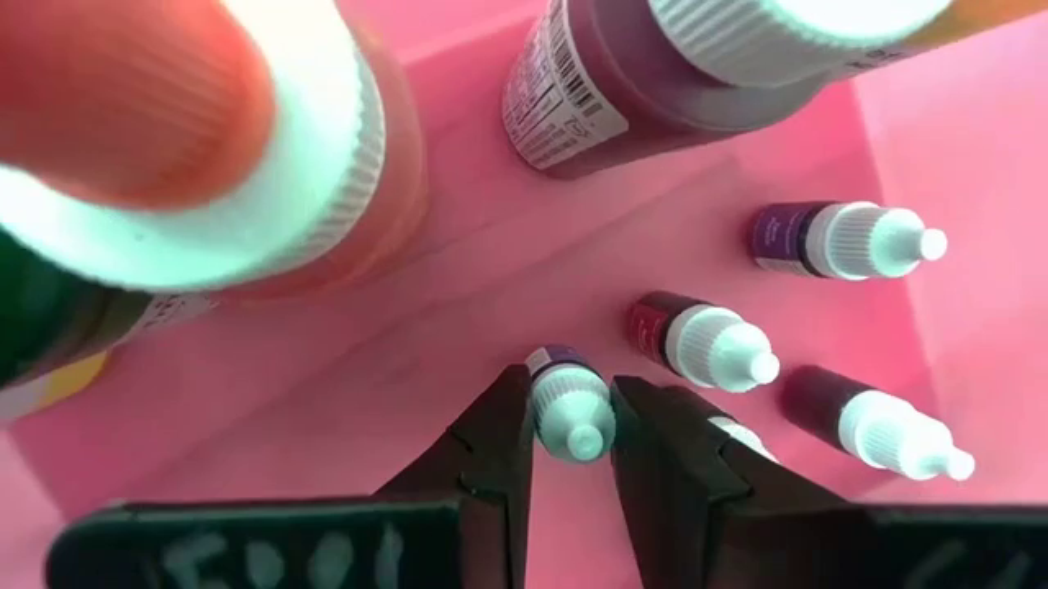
### What width must the gripper clear to close on the small dark food coloring bottle near (x=831, y=239)? [cm]
1.7 cm

### How far does the camera sit from the barcode label near (x=562, y=120)? [cm]
8.8 cm

### How long is the small dark food coloring bottle near (x=831, y=239), measured along its longest visible side? [cm]
4.6 cm

### How far off is the small dark food coloring bottle near (x=831, y=239) from whoever took this picture? [cm]
11.7 cm

### What's the length of the vector from the small dark food coloring bottle near (x=831, y=239) to the barcode label near (x=562, y=120)? [cm]
7.0 cm

